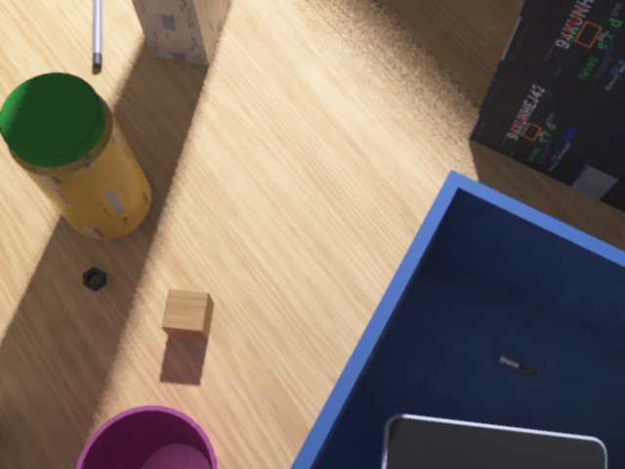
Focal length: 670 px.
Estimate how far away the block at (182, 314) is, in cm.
51.3
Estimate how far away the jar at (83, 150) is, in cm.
45.8
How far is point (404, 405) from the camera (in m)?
0.497
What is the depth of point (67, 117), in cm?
43.1
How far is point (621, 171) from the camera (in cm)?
51.5
